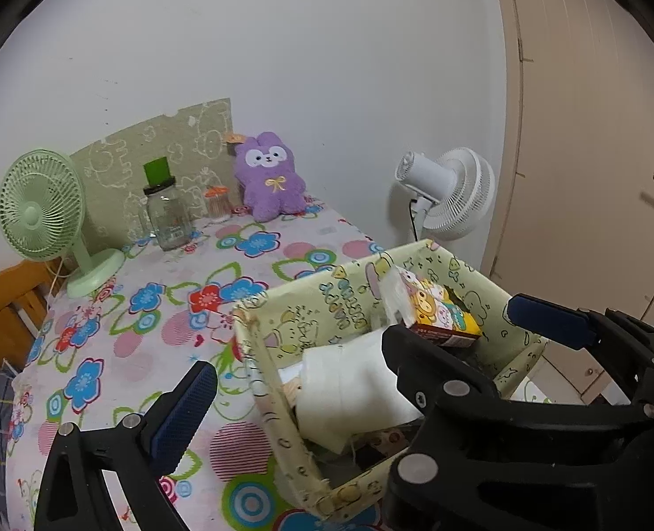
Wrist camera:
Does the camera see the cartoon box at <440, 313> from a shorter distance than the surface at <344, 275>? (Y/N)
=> Y
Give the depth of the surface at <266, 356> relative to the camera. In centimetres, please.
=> 20.4 centimetres
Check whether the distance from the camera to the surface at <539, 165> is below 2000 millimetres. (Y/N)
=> Y
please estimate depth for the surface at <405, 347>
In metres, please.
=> 0.090 metres
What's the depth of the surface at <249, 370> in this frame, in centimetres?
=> 14.2 centimetres
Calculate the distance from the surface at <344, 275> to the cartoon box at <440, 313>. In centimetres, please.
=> 8.7 centimetres
